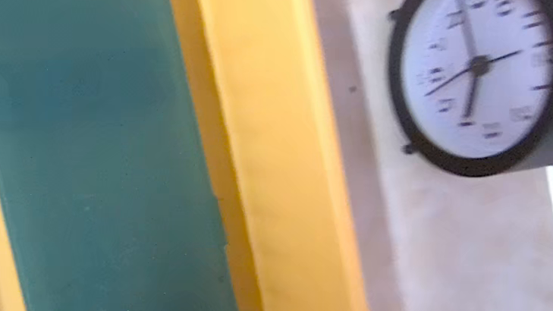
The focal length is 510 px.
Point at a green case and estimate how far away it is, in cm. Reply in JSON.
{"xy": [68, 32], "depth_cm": 16.9}
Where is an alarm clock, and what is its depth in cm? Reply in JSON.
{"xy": [518, 89], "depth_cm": 19.9}
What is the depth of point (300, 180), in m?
0.17
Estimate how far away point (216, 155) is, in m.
0.20
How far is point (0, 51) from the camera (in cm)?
16.2
